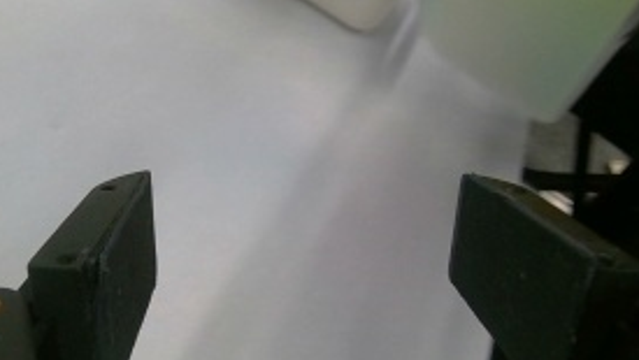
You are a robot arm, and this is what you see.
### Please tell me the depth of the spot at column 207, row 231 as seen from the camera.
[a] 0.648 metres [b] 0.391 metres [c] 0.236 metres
c

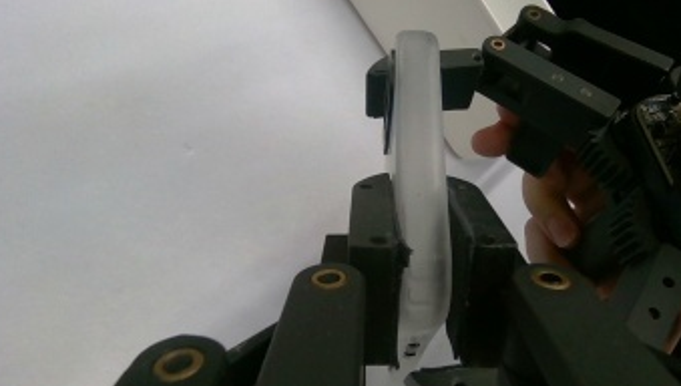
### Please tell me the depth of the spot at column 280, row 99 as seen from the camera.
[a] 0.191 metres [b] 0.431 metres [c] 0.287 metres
c

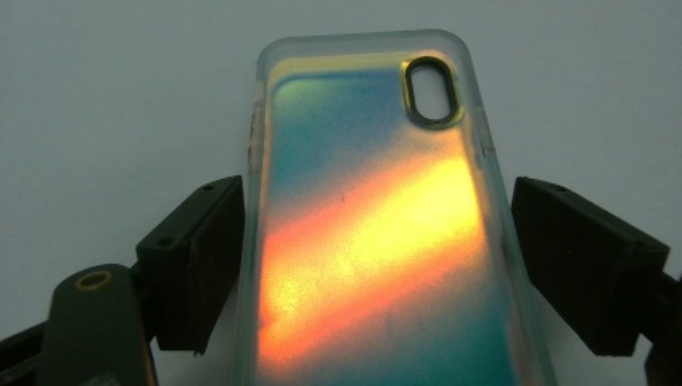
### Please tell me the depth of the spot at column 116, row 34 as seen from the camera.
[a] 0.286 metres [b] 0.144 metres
b

